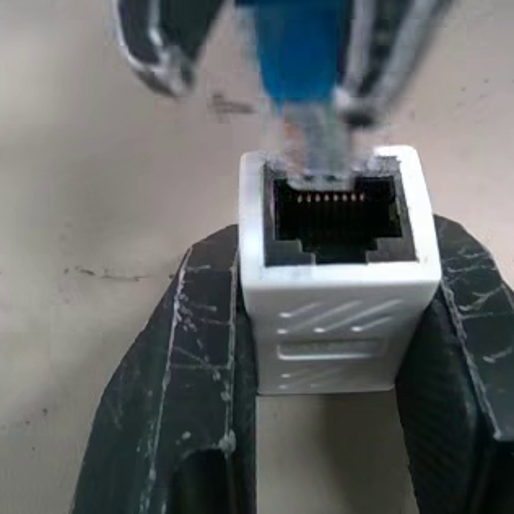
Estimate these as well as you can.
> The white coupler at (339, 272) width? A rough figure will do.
~2 centimeters
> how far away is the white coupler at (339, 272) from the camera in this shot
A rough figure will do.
~7 centimeters
